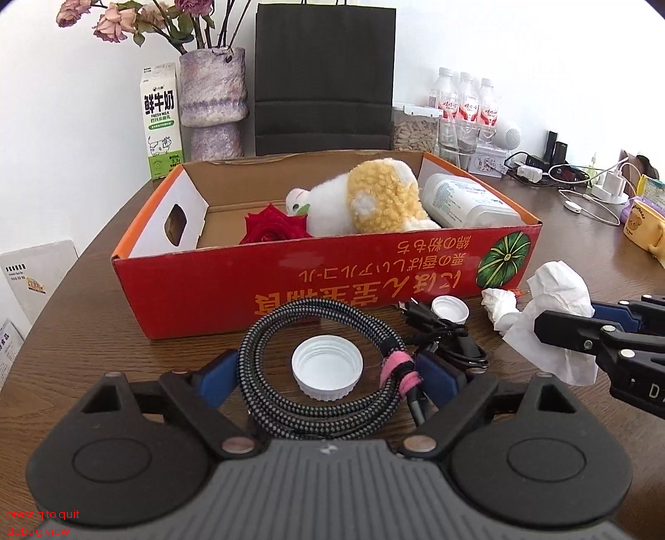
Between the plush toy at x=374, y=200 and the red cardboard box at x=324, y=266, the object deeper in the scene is the plush toy.
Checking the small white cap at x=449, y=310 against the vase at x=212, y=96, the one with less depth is the small white cap.
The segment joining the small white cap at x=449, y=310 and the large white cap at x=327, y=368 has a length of four inches.
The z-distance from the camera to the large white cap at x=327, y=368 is seven inches.
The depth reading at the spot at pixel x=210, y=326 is eight inches.
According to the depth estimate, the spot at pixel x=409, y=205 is nine inches from the camera.
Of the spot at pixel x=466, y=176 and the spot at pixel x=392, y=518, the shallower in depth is the spot at pixel x=392, y=518.
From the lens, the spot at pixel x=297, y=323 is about nine inches away.
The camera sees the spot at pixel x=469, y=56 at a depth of twenty-two inches.
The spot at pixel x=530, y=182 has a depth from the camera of twenty-three inches.
